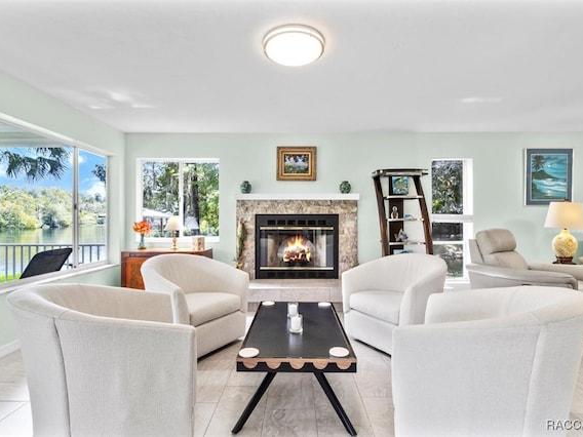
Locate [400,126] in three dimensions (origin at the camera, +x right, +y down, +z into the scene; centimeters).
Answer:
(146, -123, 424)

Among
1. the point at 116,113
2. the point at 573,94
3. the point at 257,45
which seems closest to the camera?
the point at 257,45

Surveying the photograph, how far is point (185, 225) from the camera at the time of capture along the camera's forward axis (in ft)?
15.5

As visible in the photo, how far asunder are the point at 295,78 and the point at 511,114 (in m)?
2.70

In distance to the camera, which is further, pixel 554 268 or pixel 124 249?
pixel 124 249

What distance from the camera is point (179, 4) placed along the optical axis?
179 cm

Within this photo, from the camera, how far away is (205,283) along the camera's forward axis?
3.08m

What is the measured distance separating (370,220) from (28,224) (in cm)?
398

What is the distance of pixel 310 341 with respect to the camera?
1.91 meters

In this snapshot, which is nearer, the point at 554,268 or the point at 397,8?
the point at 397,8

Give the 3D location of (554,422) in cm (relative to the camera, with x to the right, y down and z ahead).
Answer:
(104, 80, 125)

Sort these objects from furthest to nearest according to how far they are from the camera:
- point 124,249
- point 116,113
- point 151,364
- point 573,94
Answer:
point 124,249, point 116,113, point 573,94, point 151,364

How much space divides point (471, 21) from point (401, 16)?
0.45 metres

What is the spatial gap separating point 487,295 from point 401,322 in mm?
849

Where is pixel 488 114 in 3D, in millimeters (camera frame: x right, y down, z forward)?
(2293, -1213, 3691)

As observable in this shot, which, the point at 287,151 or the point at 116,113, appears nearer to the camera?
the point at 116,113

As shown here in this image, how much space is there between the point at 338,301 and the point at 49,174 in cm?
355

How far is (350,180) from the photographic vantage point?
15.1 ft

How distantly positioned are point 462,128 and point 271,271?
3297 mm

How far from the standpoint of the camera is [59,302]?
1.58 metres

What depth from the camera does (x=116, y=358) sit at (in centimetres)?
127

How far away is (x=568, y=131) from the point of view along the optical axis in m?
4.47

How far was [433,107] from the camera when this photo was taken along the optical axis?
3.46 metres
